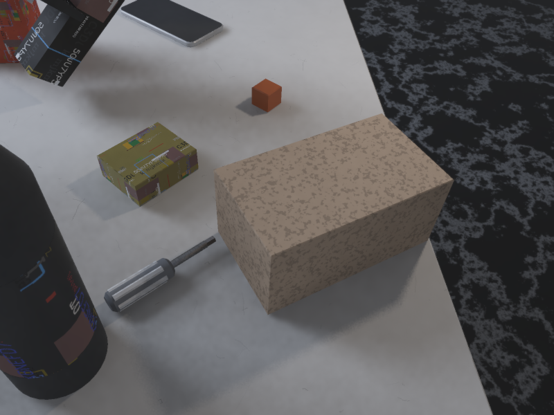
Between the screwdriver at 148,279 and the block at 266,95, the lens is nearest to the screwdriver.
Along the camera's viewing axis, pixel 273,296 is 16.2 in out.
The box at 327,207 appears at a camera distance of 15.8 in.
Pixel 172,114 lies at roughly 24.1 in from the camera.
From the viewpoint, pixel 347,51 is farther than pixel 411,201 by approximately 12.2 in.
